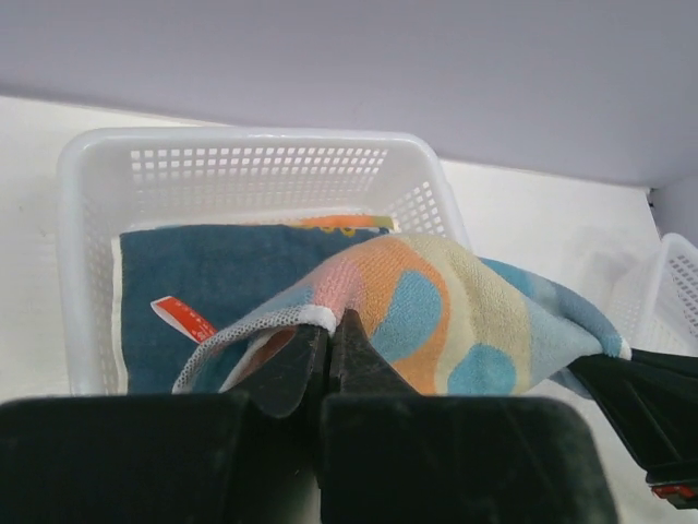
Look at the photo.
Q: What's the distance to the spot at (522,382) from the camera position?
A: 24.2 centimetres
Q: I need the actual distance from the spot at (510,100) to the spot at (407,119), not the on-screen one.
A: 11.9 centimetres
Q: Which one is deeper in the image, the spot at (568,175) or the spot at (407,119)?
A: The spot at (568,175)
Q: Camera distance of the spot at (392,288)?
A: 16.6 centimetres
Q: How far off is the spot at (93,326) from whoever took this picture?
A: 28.7 centimetres
